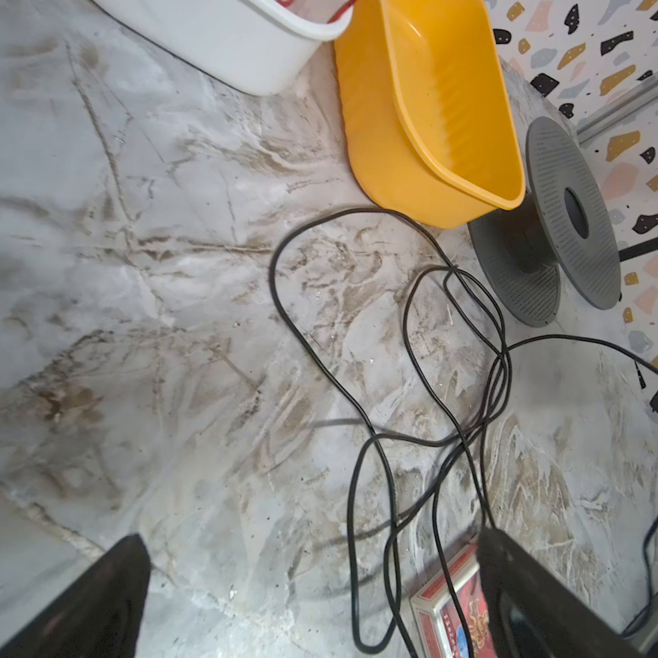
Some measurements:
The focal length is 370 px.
To bring the round grey plastic spool to the middle of the view, should the image content be dragged left or right?

left

With the camera held level facing south, which way from centre lies the yellow tub near x=440, y=138, east or west?

west

